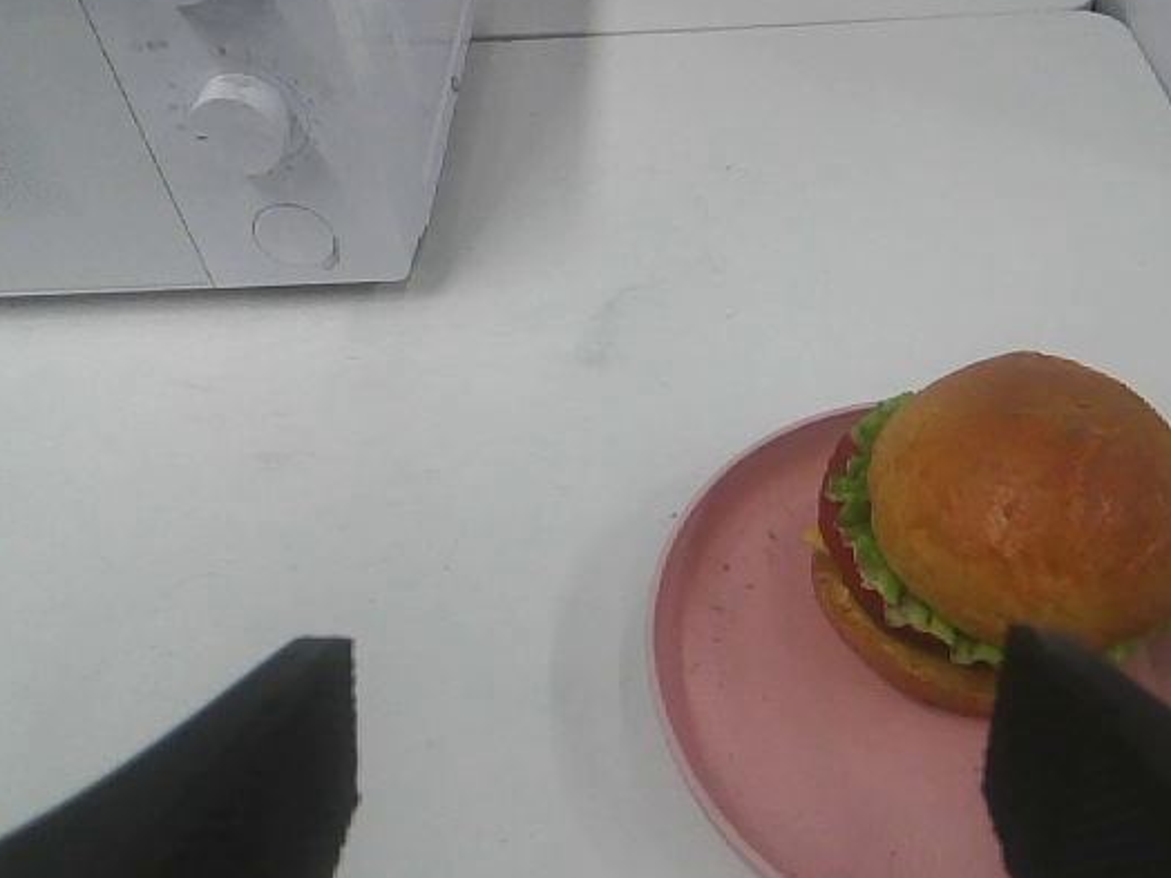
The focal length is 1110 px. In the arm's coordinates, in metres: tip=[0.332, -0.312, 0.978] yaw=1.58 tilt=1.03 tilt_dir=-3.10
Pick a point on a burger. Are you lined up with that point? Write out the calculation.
Burger: at (1031, 501)
Where the gripper would land, going straight down: below the image
Offset right in the image ≈ 0.100 m
Offset up in the image ≈ 0.130 m
Image right, in the arm's axes = (cos(yaw), sin(yaw)) = (cos(1.58), sin(1.58)) = (-0.009, 1.000)
Image up, in the arm's axes = (-sin(yaw), cos(yaw)) = (-1.000, -0.009)
Move = offset right * image right + offset up * image up = 0.100 * (-0.009, 1.000) + 0.130 * (-1.000, -0.009) = (-0.131, 0.099) m
Goal = tip + move = (0.332, -0.312) + (-0.131, 0.099) = (0.201, -0.213) m
Length of the move = sqrt((-0.131)^2 + 0.099^2) = 0.164 m
Lined up (within 0.02 m)? 0.164 >= 0.02, so no
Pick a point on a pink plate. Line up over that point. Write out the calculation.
Pink plate: at (785, 760)
Where the gripper would land, going straight down: below the image
Offset right in the image ≈ 0.033 m
Offset up in the image ≈ 0.090 m
Image right, in the arm's axes = (cos(yaw), sin(yaw)) = (cos(1.58), sin(1.58)) = (-0.009, 1.000)
Image up, in the arm's axes = (-sin(yaw), cos(yaw)) = (-1.000, -0.009)
Move = offset right * image right + offset up * image up = 0.033 * (-0.009, 1.000) + 0.090 * (-1.000, -0.009) = (-0.090, 0.032) m
Goal = tip + move = (0.332, -0.312) + (-0.090, 0.032) = (0.242, -0.280) m
Length of the move = sqrt((-0.090)^2 + 0.032^2) = 0.096 m
Lined up already (within 0.02 m)? 0.096 >= 0.02, so no
